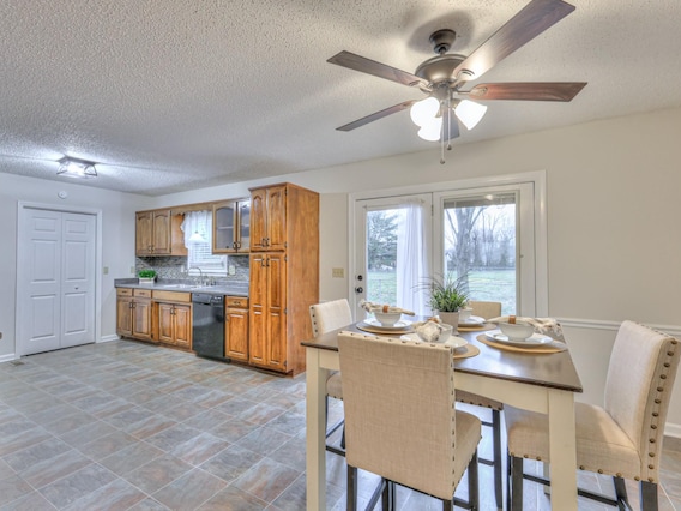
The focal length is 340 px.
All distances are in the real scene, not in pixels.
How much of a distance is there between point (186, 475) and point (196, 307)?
2.72m

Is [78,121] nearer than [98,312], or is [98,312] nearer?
[78,121]

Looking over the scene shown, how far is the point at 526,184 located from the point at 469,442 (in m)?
2.50

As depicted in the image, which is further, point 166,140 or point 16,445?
point 166,140

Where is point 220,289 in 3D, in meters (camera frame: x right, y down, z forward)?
(-1.72, 0.49, 4.69)

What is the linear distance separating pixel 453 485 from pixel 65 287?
5.68m

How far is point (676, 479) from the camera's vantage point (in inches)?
84.2

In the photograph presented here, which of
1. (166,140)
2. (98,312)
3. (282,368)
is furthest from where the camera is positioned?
(98,312)

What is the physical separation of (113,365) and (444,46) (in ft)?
15.5

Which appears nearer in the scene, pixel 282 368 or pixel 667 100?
pixel 667 100

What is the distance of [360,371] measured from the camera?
1367 millimetres

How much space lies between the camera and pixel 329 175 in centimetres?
419

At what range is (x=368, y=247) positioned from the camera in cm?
393

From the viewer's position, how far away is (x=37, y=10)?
4.79ft

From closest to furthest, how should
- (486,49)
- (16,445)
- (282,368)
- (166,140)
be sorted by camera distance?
(486,49), (16,445), (166,140), (282,368)

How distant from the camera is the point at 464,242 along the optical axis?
11.2 ft

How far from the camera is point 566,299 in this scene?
3.02m

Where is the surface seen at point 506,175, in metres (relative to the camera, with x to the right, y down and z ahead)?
(1.53, -0.74, 3.21)

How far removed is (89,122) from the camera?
8.82ft

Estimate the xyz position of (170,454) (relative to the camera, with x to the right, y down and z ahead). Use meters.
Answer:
(-1.16, 1.35, 2.23)

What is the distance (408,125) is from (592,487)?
2.76m

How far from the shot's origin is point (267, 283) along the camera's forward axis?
3.83 meters

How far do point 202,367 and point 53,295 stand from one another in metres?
2.62
